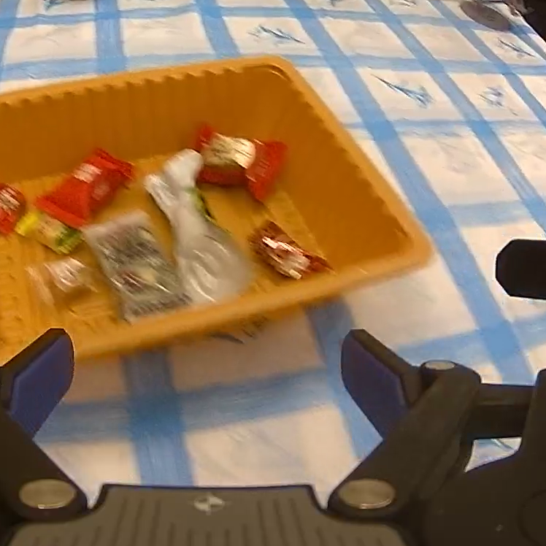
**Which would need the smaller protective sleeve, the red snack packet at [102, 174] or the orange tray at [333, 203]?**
the red snack packet

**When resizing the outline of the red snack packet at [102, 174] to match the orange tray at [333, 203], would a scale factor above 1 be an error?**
no

